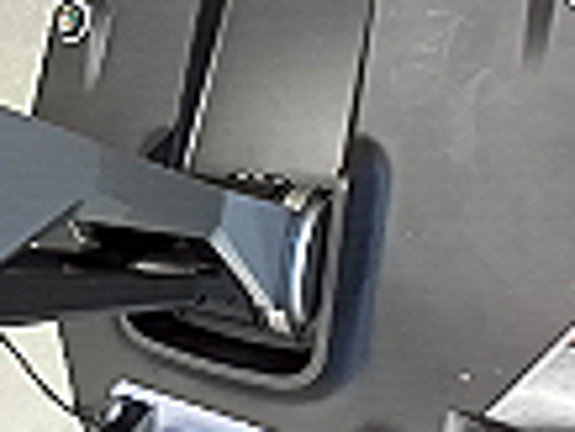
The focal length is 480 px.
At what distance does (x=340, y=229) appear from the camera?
38.0 cm

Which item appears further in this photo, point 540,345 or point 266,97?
point 266,97

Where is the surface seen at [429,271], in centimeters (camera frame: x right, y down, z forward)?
(11.1, 4.4, 39.1)

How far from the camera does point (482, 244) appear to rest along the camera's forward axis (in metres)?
0.384

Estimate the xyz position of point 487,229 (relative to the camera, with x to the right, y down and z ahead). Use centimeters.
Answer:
(15.3, 1.0, 38.5)

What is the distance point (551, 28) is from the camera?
38.9 cm

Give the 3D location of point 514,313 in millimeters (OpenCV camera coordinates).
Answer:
(166, 72, 371)

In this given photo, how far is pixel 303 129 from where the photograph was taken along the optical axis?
0.485 metres

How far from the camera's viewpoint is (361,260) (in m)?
0.393

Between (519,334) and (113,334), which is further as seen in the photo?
(113,334)

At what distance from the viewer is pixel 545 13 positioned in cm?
39.2

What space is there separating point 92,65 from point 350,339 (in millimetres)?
430

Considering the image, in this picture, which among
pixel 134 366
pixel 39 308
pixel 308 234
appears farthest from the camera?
pixel 134 366

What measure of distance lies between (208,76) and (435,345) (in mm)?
363

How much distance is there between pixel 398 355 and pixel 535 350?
9.5 cm

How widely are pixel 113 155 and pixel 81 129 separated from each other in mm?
391

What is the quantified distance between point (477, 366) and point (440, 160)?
0.529ft

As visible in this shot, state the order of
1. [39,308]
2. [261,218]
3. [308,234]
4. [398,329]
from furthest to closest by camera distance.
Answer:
[398,329], [308,234], [261,218], [39,308]

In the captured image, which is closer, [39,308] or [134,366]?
[39,308]

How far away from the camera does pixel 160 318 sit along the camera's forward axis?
0.496 m

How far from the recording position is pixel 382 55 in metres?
0.429

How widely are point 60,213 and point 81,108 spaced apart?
43.2 cm

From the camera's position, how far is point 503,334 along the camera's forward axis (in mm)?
371
